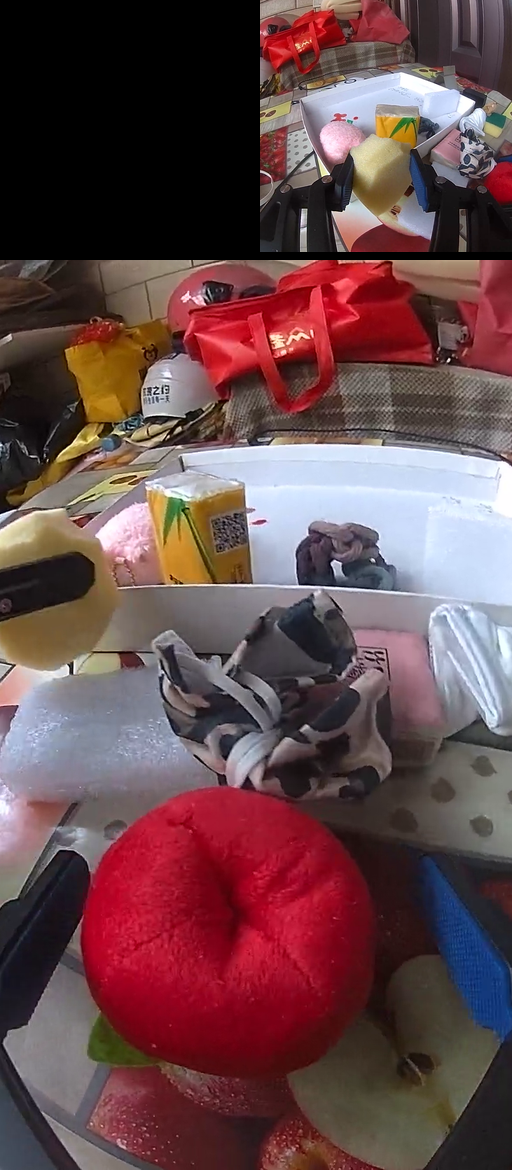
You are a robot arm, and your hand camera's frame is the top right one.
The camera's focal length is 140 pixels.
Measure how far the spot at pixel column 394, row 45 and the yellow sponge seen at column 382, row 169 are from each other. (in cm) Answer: Around 72.2 cm, point to point.
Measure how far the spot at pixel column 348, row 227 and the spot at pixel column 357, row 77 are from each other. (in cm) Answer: Around 50.8 cm, point to point.
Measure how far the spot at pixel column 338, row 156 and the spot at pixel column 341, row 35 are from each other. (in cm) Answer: Around 66.9 cm, point to point.
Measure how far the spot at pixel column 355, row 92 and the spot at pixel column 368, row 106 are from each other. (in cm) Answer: Around 6.8 cm, point to point.
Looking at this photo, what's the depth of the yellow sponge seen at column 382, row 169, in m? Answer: It's roughly 0.089 m from the lens.
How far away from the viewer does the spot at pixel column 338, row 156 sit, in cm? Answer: The camera is 15.5 cm from the spot at pixel column 338, row 156.
